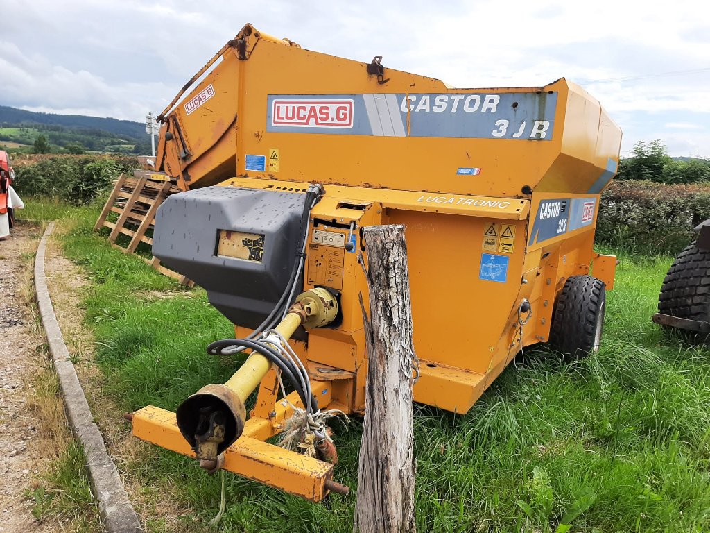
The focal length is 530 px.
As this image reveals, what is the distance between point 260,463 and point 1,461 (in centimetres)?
199

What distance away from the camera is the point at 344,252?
2.66m

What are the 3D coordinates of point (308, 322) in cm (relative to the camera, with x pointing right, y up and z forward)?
(-22, -27, 252)

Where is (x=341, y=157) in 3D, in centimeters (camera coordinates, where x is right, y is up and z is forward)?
(-8, 63, 308)

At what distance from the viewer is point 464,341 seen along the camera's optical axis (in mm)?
2814

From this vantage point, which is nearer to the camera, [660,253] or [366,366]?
[366,366]

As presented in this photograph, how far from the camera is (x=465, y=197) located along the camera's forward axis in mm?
2713

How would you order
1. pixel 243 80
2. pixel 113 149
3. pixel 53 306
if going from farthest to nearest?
1. pixel 113 149
2. pixel 53 306
3. pixel 243 80

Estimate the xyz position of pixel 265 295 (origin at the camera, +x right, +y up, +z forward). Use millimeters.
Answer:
(-478, -153, 2816)

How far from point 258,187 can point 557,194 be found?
1.79 metres

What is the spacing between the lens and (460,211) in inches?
102

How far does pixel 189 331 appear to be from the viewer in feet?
15.4

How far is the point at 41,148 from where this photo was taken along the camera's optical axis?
79.0 feet

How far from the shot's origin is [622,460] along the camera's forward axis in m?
2.71

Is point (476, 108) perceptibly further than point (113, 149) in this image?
No

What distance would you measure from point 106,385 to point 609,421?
11.0 ft

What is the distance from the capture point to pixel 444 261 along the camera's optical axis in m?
2.78

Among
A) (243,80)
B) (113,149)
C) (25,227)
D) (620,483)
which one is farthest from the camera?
(113,149)

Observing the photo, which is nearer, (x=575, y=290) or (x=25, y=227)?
(x=575, y=290)

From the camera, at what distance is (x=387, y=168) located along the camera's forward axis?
294 cm

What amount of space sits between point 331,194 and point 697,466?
95.5 inches

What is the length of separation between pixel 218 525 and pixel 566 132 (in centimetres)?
250

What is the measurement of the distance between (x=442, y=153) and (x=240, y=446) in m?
1.74
